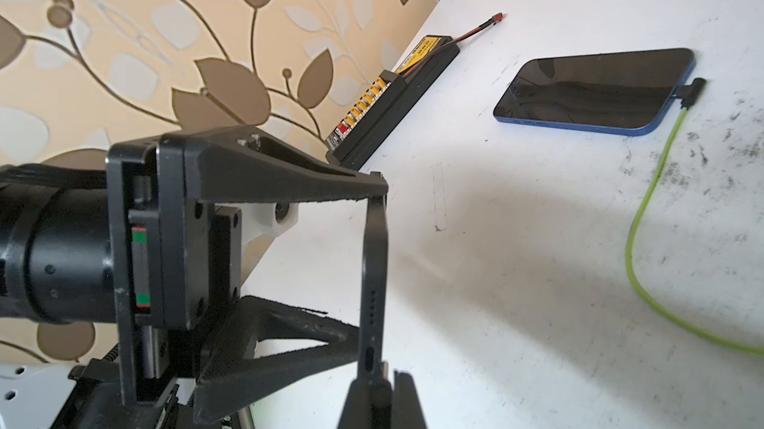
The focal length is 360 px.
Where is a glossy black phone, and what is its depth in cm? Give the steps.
Pixel: (607, 91)
Edges: (497, 103), (676, 90)
Size in pixels = sqrt((676 - 497)^2 + (103 - 90)^2) = 179 px
Real size ≈ 14.6 cm
Depth = focal length * real size / size in pixels = 360 * 14.6 / 179 = 29.4 cm
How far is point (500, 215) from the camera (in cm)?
29.7
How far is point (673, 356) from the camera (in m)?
0.17
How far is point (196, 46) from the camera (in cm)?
58.2
